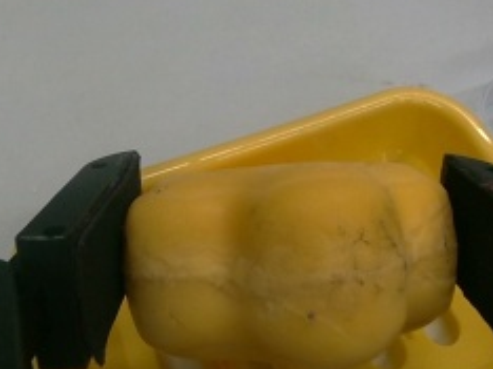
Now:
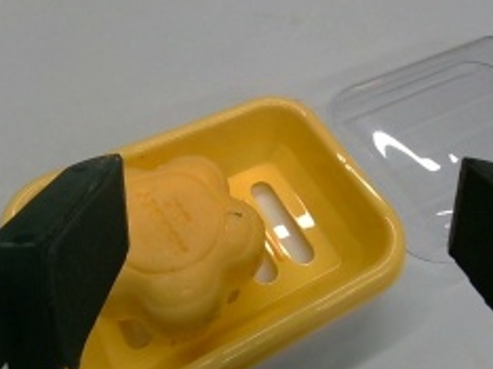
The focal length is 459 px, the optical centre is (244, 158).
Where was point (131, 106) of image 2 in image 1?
[200, 77]
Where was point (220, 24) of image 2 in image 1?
out of view
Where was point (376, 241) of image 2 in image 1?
out of view
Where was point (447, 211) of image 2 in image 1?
out of view
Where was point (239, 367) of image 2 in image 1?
out of view
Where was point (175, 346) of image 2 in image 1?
out of view
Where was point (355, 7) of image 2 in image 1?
out of view
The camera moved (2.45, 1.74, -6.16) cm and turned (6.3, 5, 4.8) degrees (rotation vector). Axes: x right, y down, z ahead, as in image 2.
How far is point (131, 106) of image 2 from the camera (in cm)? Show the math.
In image 1: (200, 77)
Lens distortion: small
Without the rotation = (200, 77) rotated by (-6.3, -5, -4.8) degrees = (155, 133)
Disparity in y = 133 - 106 = 27 px
Pixels from centre = 133 - 158 = -25 px
Depth = (focal length × move down - pixels from centre × move ahead) / disparity = (459 × 1.74 - (-25) × (-6.16)) / 27 = (798.66 - 154) / 27 = 644.66 / 27 = 23.9 cm
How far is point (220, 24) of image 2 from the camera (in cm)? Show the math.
In image 1: out of view, so can't triangulate
Depth by eye ≈ 28.2 cm
